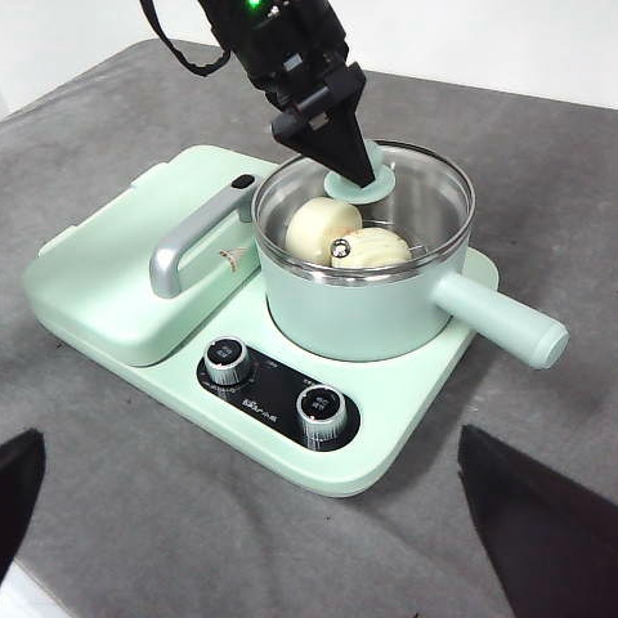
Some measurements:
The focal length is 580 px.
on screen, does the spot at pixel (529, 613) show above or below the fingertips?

below

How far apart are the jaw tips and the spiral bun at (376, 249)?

approx 30.6 cm

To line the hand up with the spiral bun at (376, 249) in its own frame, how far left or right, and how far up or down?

right by 8.8 cm, down by 3.7 cm

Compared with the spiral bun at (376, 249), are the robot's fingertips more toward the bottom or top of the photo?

bottom

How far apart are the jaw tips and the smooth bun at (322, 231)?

approx 33.4 cm

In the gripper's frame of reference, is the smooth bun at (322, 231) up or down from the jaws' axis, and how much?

down by 3.3 cm

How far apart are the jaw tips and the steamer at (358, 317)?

approx 28.5 cm

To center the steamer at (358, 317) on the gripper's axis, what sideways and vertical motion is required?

right by 7.3 cm, down by 7.8 cm

